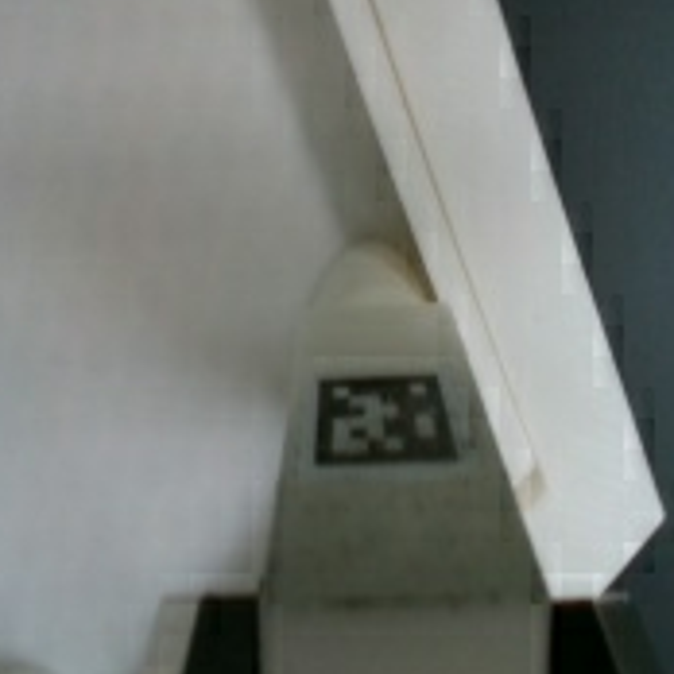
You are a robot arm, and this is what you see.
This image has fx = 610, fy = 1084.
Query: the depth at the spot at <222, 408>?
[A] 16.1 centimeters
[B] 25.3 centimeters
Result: [A]
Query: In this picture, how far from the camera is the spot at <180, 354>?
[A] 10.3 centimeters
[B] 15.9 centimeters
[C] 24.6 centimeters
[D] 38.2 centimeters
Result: [B]
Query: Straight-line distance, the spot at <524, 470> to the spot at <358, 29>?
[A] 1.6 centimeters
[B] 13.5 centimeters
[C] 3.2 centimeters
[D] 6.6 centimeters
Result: [D]
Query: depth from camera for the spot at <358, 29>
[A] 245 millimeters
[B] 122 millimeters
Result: [B]
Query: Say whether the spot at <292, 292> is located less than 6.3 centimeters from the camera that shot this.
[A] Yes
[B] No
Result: [B]
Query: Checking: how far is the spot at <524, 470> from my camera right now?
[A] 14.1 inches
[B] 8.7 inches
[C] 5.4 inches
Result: [C]
